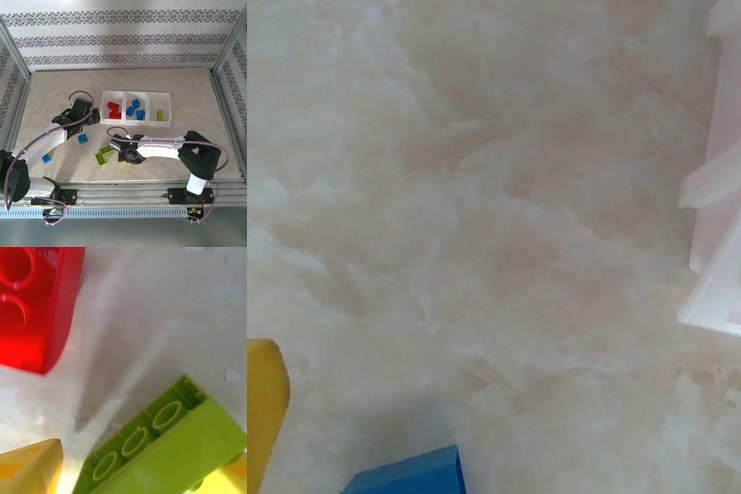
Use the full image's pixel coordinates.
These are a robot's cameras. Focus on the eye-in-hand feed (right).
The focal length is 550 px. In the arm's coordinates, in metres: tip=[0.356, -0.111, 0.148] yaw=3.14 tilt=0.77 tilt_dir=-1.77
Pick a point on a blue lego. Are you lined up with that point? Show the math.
Blue lego: pixel (403, 480)
Going straight down, the gripper lands at: (494, 353)
Gap right in the image ≈ -0.031 m
Gap up in the image ≈ -0.039 m
Image right, in the arm's axes = (cos(yaw), sin(yaw)) = (cos(3.14), sin(3.14)) = (-1.000, 0.002)
Image up, in the arm's axes = (-sin(yaw), cos(yaw)) = (-0.002, -1.000)
Move = gap right × image right + gap up × image up = -0.031 × (-1.000, 0.002) + (-0.039) × (-0.002, -1.000) = (0.031, 0.039) m
Goal = tip + move = (0.356, -0.111) + (0.031, 0.039) = (0.387, -0.072) m
Distance to move = √(0.031² + 0.039²) = 0.050 m
Lined up (within 0.02 m)? 0.050 ≥ 0.02, so no
